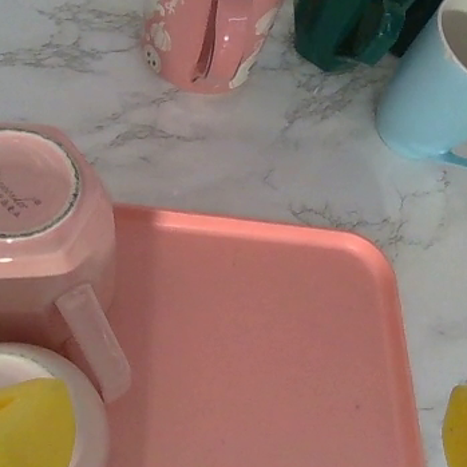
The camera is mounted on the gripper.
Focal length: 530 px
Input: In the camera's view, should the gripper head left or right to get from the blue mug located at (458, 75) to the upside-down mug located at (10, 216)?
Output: left
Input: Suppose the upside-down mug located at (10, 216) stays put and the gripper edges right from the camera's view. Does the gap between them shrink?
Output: no
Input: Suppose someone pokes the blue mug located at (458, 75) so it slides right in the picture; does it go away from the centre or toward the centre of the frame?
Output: away from the centre
